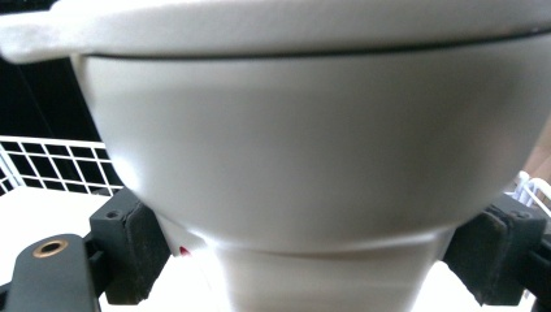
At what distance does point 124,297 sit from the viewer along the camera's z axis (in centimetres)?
7.4

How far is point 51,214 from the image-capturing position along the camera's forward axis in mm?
227

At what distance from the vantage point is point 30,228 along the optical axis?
8.47 inches

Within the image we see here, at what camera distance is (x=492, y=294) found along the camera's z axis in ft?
0.226

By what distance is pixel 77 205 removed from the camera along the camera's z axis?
9.32 inches

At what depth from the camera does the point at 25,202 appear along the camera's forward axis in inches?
9.66

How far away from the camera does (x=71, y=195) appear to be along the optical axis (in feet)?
0.825

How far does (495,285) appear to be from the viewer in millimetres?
68
